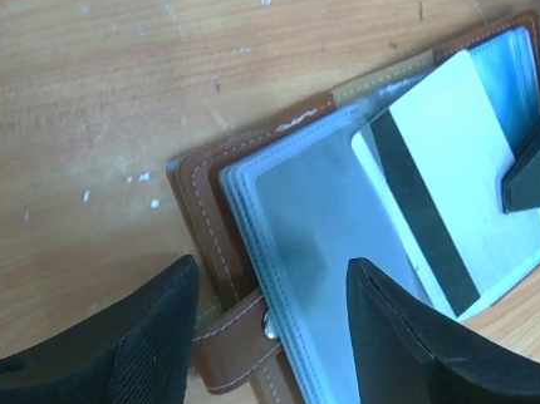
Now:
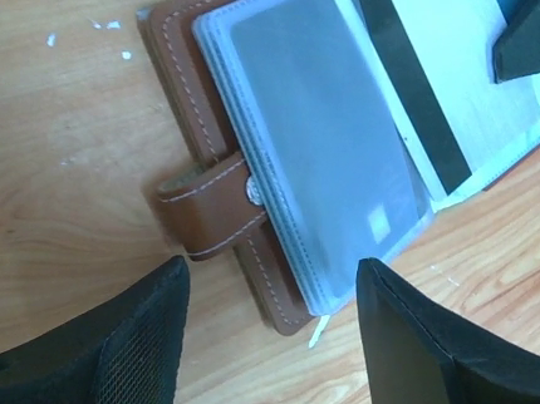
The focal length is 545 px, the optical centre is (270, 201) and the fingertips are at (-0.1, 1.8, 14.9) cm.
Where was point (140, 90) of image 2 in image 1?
[166, 235]
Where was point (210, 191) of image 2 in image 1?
[230, 330]
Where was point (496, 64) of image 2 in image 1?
[505, 197]
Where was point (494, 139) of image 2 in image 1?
[502, 265]
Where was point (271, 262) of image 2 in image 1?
[284, 389]
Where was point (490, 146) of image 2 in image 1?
[498, 270]
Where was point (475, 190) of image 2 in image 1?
[483, 307]
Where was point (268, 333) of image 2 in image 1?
out of view
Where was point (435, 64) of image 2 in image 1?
[446, 202]
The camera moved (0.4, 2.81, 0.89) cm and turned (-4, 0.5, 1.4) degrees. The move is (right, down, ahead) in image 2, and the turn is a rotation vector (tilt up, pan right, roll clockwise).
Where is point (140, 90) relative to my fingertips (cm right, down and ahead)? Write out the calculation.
Match in image 1: (166, 235)
Lens distortion: small
Corrected for the turn = (166, 235) rotated by (4, -0.5, -1.4) degrees = (162, 200)
Parallax in y = 200 - 90 = 110 px
Pixels from centre = 200 - 201 = -1 px
Depth = (focal length * move down - pixels from centre * move ahead) / parallax = (545 * 2.81 - (-1) * 0.89) / 110 = (1531.45 - (-0.89)) / 110 = 1532.34 / 110 = 13.9 cm
Right of the camera = (x - centre x) * depth / focal length = (140 - 270) * 13.9 / 545 = -3.3 cm
Down from the camera = (y - centre y) * depth / focal length = (90 - 201) * 13.9 / 545 = -2.8 cm
From the fingertips = (right, down, depth) - fingertips = (-3.3, -2.8, 13.9) - (-0.1, 1.8, 14.9) = (-3.2, -4.6, -1.0) cm
Would the fingertips close on that exact spot? no
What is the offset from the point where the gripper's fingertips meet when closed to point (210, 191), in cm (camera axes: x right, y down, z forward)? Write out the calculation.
Match in image 1: (230, 330)
Lens distortion: small
Corrected for the turn = (230, 330) rotated by (4, -0.5, -1.4) degrees = (228, 291)
Parallax in y = 291 - 191 = 100 px
Pixels from centre = 291 - 201 = 90 px
Depth = (focal length * move down - pixels from centre * move ahead) / parallax = (545 * 2.81 - 90 * 0.89) / 100 = (1531.45 - 80.1) / 100 = 1451.35 / 100 = 14.5 cm
Right of the camera = (x - centre x) * depth / focal length = (210 - 270) * 14.5 / 545 = -1.6 cm
Down from the camera = (y - centre y) * depth / focal length = (191 - 201) * 14.5 / 545 = -0.3 cm
From the fingertips = (right, down, depth) - fingertips = (-1.6, -0.3, 14.5) - (-0.1, 1.8, 14.9) = (-1.5, -2.1, -0.4) cm
Would the fingertips close on that exact spot? maybe
